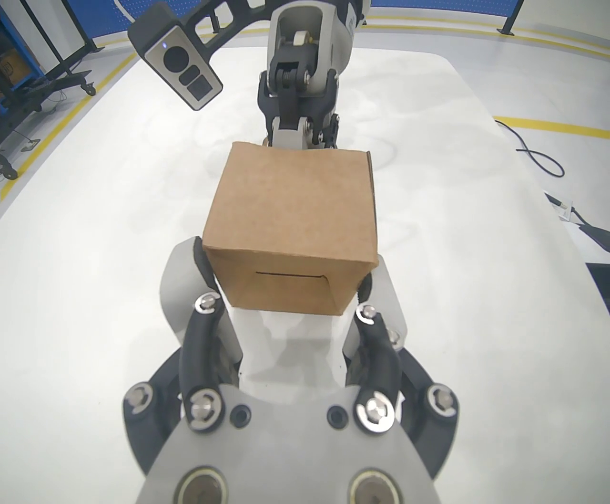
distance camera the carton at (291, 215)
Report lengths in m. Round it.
0.10 metres

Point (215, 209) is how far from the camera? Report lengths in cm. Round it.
11 centimetres

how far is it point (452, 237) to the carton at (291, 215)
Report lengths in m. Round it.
0.17 metres

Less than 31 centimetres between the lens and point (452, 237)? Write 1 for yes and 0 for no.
1

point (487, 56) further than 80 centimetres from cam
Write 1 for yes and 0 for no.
1

